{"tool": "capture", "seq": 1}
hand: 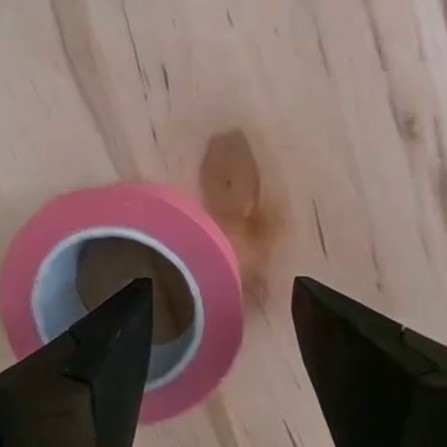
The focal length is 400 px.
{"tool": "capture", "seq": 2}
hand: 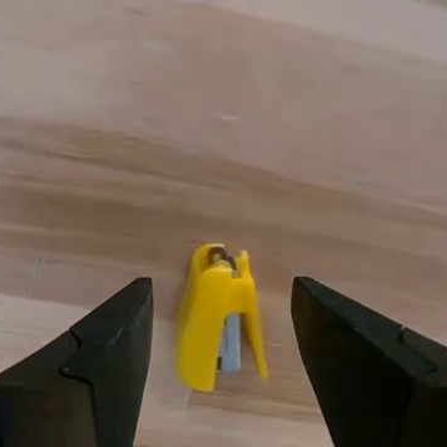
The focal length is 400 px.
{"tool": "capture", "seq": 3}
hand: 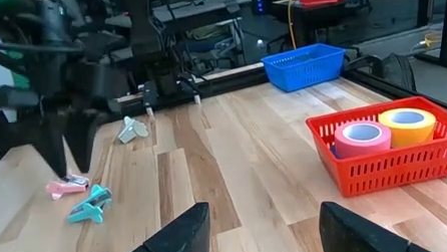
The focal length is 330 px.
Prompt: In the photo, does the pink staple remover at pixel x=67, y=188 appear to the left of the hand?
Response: Yes

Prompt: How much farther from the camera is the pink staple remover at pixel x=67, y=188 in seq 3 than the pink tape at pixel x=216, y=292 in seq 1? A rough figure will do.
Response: 372mm

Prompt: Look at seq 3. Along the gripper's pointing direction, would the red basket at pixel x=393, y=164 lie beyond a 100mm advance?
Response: Yes

